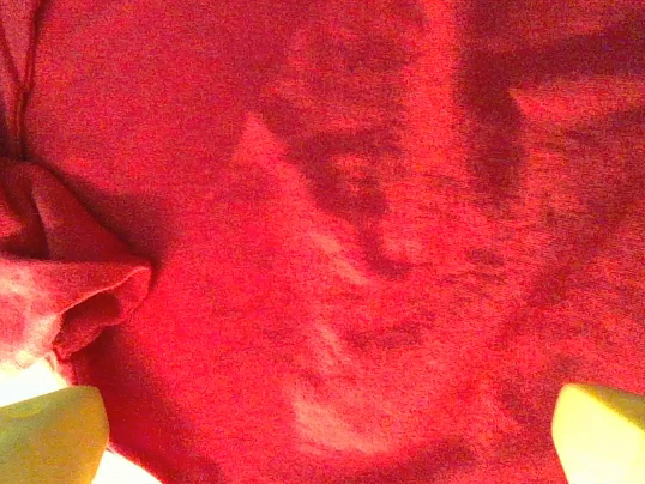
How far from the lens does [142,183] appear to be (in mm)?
182

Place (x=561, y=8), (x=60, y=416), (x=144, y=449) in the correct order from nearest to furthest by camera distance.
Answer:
1. (x=60, y=416)
2. (x=561, y=8)
3. (x=144, y=449)

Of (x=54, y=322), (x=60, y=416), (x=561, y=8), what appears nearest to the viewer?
(x=60, y=416)

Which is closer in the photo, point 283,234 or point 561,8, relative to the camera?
point 561,8

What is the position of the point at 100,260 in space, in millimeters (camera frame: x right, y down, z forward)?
(-84, 7, 177)

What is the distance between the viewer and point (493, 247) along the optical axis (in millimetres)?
137

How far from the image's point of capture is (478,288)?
0.140m

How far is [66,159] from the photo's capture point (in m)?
0.195

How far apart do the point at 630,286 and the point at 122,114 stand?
181mm

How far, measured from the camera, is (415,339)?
0.150 metres

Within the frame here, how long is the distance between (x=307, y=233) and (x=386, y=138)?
1.61 inches

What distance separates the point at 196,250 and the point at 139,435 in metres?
0.081

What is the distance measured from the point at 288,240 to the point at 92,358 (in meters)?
0.107

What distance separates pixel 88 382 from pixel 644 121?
0.218 meters

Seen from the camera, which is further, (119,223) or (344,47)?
(119,223)

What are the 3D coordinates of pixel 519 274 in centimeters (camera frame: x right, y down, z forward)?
(5.7, 0.9, 13.5)

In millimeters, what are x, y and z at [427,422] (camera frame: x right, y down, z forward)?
(34, 58, 151)

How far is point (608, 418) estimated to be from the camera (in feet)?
0.253

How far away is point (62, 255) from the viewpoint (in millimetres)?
178

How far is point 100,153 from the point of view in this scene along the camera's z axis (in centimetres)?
18.9

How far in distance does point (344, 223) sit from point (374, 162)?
22 mm

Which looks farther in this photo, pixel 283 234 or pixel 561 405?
pixel 283 234

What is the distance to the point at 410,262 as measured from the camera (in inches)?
5.79
